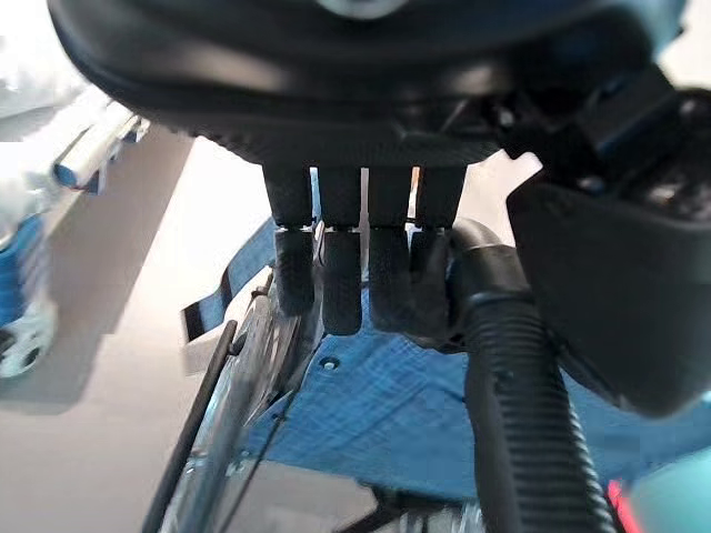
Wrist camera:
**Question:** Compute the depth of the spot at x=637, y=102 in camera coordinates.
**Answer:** 1.7 in from the camera.

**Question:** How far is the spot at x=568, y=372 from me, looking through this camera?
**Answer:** I'd estimate 2.7 in.

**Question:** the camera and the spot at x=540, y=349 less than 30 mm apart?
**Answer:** no

